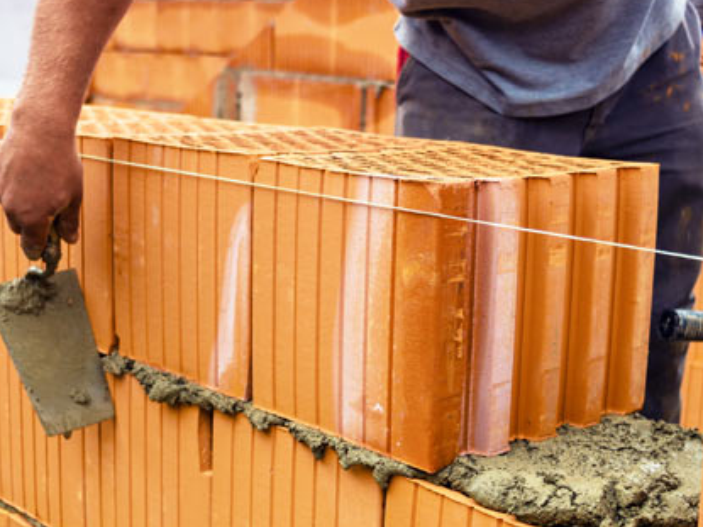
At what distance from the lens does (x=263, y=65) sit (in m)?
6.46

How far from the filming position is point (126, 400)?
188cm

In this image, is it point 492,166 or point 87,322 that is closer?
point 492,166

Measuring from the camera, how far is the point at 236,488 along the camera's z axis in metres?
1.70

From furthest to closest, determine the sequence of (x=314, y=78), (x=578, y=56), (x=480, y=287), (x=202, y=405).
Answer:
1. (x=314, y=78)
2. (x=578, y=56)
3. (x=202, y=405)
4. (x=480, y=287)

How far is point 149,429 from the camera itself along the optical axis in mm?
1837

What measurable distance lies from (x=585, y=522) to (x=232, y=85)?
18.7 feet

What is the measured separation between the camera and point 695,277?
211cm

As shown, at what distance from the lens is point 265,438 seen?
1649 millimetres

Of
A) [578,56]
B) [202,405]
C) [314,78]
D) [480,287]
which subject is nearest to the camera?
[480,287]

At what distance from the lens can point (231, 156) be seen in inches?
65.0

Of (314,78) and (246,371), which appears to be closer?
(246,371)

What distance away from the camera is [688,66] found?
2.19m

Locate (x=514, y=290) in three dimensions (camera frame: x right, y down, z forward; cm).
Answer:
(20, 3, 148)

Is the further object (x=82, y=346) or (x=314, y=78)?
(x=314, y=78)

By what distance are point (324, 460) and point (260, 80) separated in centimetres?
509

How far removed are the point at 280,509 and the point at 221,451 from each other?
5.6 inches

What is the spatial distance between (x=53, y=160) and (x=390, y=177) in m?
0.56

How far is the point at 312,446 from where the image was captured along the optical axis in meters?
1.56

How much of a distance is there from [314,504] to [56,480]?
653mm

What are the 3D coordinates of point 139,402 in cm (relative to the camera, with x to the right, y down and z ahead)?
(-33, 22, 185)

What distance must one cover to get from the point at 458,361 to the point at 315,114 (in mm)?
4755

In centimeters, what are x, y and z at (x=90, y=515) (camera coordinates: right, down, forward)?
(-44, 42, 199)
